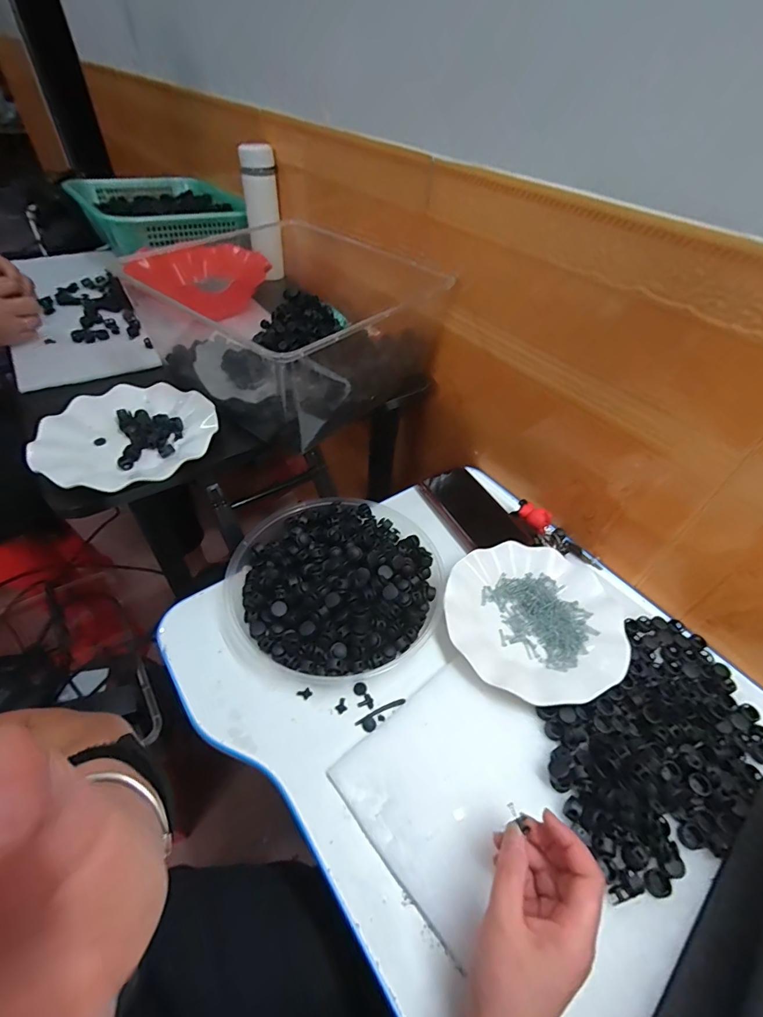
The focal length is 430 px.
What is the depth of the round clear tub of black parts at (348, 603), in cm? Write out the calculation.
Endpoints: (225, 589), (444, 589)
True span ≈ 24.6 cm
Apparent span = 444 - 225 = 219 px
Distance = focal length × true span / apparent span = 430 × 24.6 / 219 = 48.3 cm
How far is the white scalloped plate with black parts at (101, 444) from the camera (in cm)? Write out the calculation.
Endpoints: (26, 461), (217, 412)
True span ≈ 22.5 cm
Apparent span = √((217 - 26)² + (461 - 412)²) = 197 px
Distance = focal length × true span / apparent span = 430 × 22.5 / 197 = 49.1 cm
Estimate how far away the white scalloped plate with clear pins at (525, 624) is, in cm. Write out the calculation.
Endpoints: (444, 620), (625, 620)
True span ≈ 19.4 cm
Apparent span = 625 - 444 = 181 px
Distance = focal length × true span / apparent span = 430 × 19.4 / 181 = 46.1 cm
